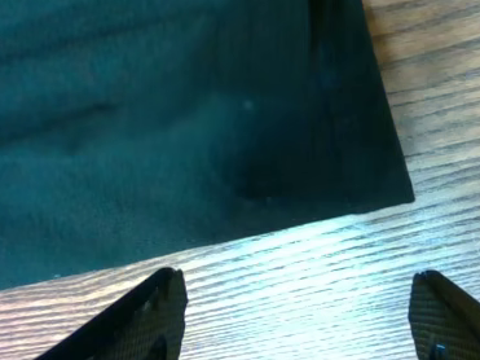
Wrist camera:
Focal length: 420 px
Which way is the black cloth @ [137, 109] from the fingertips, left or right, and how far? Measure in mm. Left by 54 mm
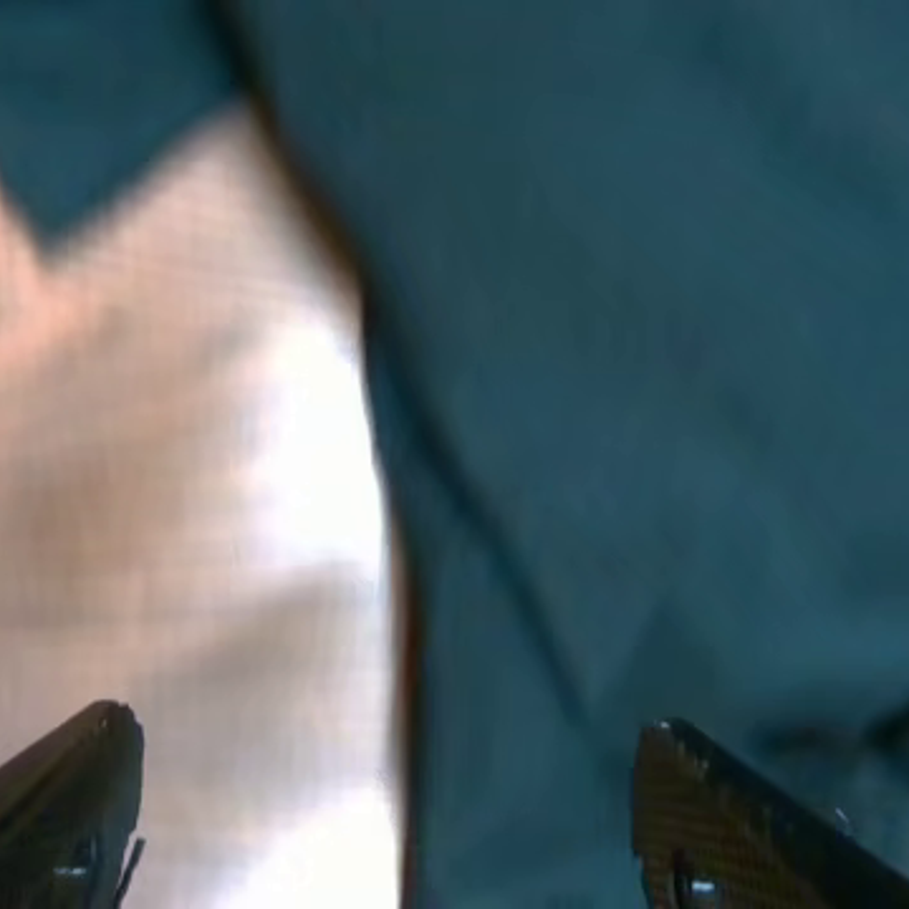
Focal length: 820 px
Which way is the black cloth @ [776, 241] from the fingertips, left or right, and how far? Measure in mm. Right by 113 mm
